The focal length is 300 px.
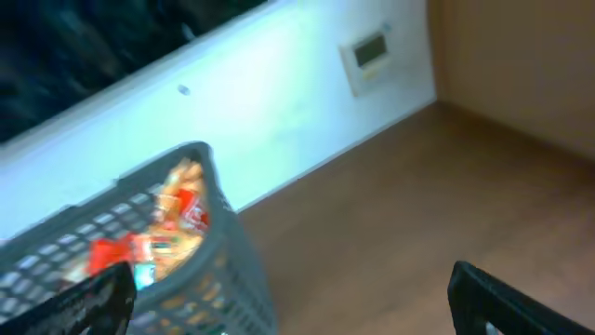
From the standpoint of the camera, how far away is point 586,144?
0.526 meters

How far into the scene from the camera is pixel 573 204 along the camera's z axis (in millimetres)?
479

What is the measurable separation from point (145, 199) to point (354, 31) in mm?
556

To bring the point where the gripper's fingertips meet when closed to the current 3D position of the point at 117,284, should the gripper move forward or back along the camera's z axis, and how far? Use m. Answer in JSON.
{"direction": "back", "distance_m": 0.019}

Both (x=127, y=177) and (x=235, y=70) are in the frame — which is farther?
(x=235, y=70)

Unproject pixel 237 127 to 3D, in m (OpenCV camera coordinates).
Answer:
(-0.130, -0.087, 0.684)

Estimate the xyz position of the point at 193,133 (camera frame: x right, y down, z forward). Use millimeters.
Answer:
(-220, -71, 657)

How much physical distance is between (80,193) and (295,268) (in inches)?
18.89

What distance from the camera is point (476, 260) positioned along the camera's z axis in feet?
1.547

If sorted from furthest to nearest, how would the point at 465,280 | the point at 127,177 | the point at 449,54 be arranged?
1. the point at 449,54
2. the point at 127,177
3. the point at 465,280

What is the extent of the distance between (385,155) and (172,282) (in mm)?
577

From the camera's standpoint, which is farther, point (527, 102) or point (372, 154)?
point (372, 154)

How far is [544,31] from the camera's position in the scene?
499 millimetres

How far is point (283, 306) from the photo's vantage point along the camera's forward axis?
0.538 metres

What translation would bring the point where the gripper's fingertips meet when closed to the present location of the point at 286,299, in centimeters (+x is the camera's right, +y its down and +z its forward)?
(-1.4, 20.6, 45.2)

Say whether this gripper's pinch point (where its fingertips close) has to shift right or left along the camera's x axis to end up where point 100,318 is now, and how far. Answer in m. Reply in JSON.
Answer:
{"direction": "left", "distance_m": 0.046}

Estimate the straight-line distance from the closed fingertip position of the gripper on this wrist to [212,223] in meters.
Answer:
0.259

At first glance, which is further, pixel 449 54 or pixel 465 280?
pixel 449 54

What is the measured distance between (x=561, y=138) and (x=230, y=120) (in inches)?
25.74

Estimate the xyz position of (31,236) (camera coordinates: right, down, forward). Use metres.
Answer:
(-0.457, 0.122, 0.518)

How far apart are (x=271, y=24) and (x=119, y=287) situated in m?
0.614

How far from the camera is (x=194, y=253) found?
311 mm

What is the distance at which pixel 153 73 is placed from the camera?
0.591 metres

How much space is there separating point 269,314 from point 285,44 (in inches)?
20.24

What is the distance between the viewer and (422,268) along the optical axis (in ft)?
1.620

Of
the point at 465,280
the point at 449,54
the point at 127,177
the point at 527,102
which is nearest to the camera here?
the point at 465,280

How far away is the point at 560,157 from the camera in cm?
55.1
